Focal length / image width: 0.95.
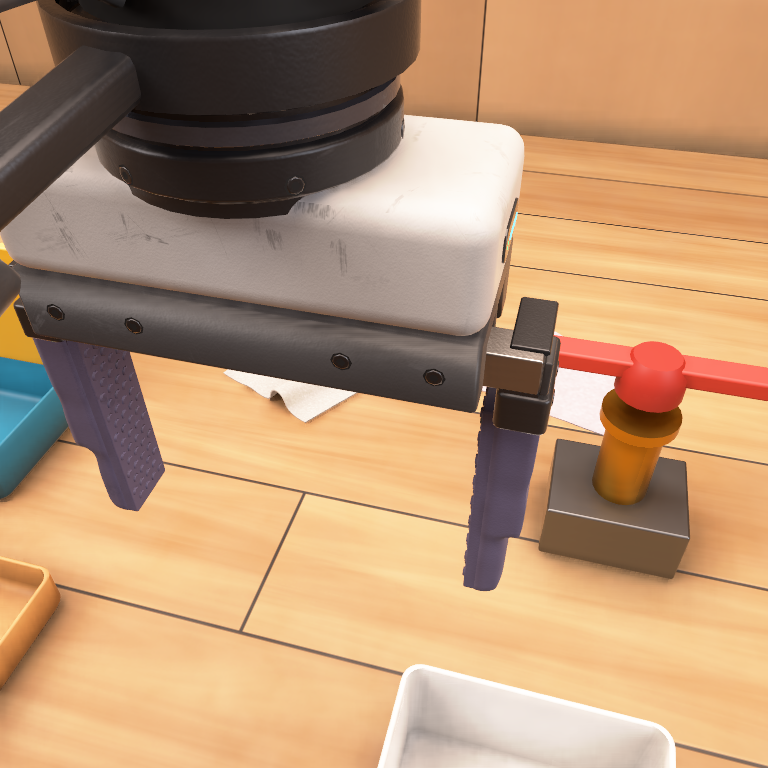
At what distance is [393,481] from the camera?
560 mm

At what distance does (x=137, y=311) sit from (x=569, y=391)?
1.697ft

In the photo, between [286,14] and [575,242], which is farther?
[575,242]

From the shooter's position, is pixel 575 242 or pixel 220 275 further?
pixel 575 242

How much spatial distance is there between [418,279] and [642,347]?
1.061ft

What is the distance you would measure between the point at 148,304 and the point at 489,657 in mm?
361

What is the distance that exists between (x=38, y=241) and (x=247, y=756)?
0.343 m

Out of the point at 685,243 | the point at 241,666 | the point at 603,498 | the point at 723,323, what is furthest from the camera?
the point at 685,243

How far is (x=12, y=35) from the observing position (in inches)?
47.94

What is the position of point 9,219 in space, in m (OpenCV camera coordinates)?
(-0.053, -0.023, 0.104)

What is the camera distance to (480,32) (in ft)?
3.354

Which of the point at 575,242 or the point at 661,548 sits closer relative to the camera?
the point at 661,548

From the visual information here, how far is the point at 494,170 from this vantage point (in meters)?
0.144

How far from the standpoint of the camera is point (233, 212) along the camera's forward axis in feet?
0.448

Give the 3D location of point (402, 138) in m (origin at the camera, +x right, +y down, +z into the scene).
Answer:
(0.004, -0.051, 0.151)

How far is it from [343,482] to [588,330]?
297mm

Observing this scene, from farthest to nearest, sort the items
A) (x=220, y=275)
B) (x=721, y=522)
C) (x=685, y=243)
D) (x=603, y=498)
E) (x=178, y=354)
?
1. (x=685, y=243)
2. (x=721, y=522)
3. (x=603, y=498)
4. (x=178, y=354)
5. (x=220, y=275)

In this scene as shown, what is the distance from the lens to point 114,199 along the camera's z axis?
0.482 ft

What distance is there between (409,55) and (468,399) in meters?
0.069

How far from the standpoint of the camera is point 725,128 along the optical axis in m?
1.017

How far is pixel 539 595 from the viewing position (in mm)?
484

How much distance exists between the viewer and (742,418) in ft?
2.002

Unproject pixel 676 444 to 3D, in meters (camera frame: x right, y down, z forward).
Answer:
(0.234, 0.048, 0.588)
